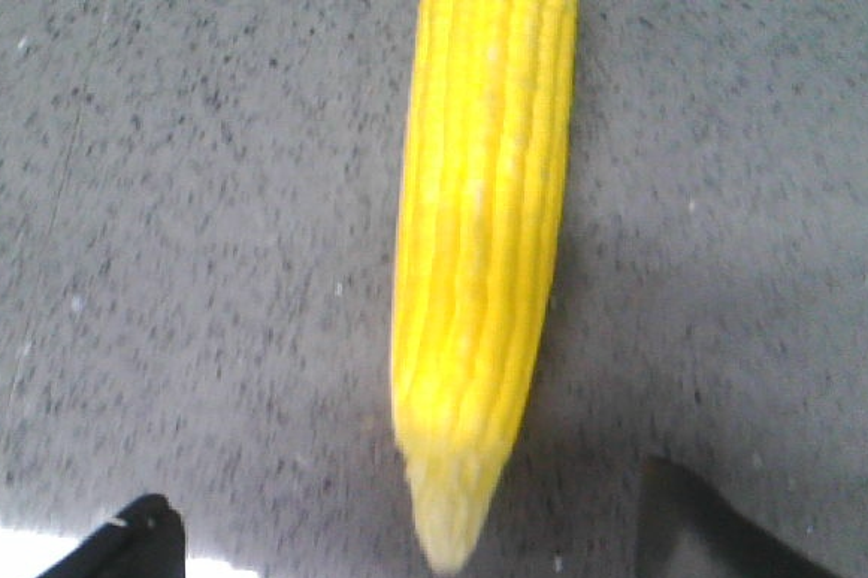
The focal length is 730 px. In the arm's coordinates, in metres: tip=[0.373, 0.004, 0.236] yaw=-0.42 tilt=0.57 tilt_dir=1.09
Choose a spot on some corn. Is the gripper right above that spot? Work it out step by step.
Corn: pixel (486, 141)
Spot straight below the gripper: (404, 522)
Offset right in the image: about 0.023 m
Offset up in the image: about 0.105 m
Image right, in the arm's axes = (cos(yaw), sin(yaw)) = (cos(-0.42), sin(-0.42)) = (0.913, -0.408)
Image up, in the arm's axes = (-sin(yaw), cos(yaw)) = (0.408, 0.913)
Move = offset right * image right + offset up * image up = 0.023 * (0.913, -0.408) + 0.105 * (0.408, 0.913) = (0.064, 0.086) m
Goal = tip + move = (0.373, 0.004) + (0.064, 0.086) = (0.437, 0.090) m
Distance to move = sqrt(0.064^2 + 0.086^2) = 0.107 m
Lined up (within 0.02 m)? 0.107 >= 0.02, so no
